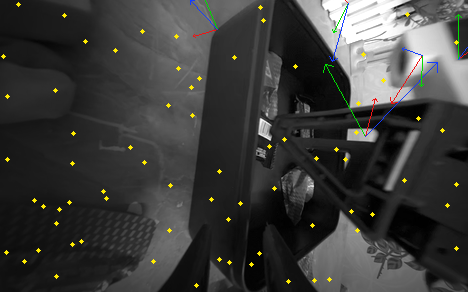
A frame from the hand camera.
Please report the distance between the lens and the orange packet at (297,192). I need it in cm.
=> Roughly 20.8 cm.
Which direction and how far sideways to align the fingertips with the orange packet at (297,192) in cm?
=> 8.0 cm to the right.
